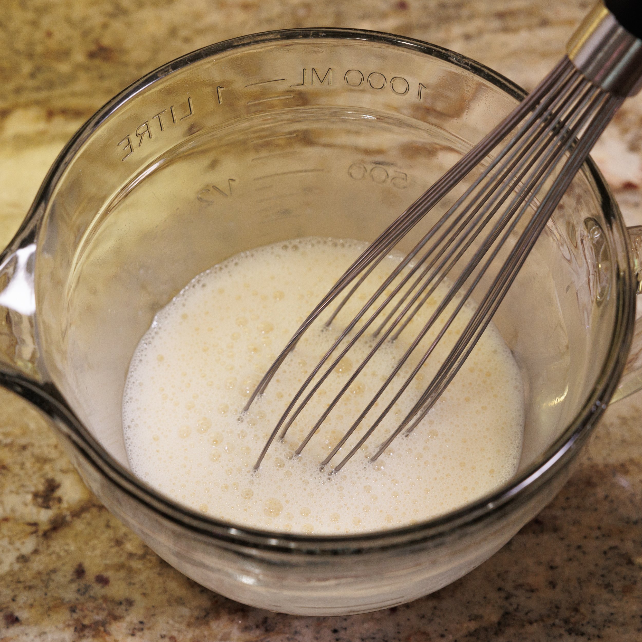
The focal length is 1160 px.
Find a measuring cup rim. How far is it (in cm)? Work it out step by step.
Location: (355, 540)
Edge pixels: (18, 234), (611, 392)
Apparent size = √((611 − 18)² + (392 − 234)²) = 614 px
True size ≈ 16.5 cm
Distance = focal length × true size ÷ apparent size = 1160 × 16.5 ÷ 614 = 31.2 cm
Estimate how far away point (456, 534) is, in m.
0.296
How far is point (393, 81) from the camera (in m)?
0.387
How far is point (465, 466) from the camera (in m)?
0.381
